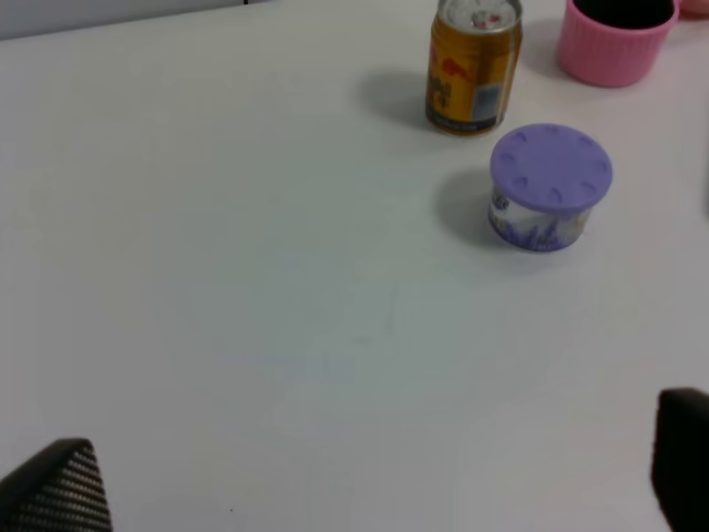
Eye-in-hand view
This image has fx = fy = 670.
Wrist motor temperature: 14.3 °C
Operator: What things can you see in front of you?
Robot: I can see a gold drink can, a small tub with a purple lid, a pink cup-like container and the dark fingers of my gripper, with a pale tabletop beneath.
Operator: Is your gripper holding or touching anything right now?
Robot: No, your gripper is open and isn't holding or touching anything.
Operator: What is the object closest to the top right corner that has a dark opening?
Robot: It is a pink, cup-like container with a dark inside.
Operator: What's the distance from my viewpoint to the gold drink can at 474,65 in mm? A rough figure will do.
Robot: 478
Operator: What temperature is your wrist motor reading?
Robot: My wrist motor is reading 14.3 °C.
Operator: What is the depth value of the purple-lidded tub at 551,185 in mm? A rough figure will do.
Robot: 434
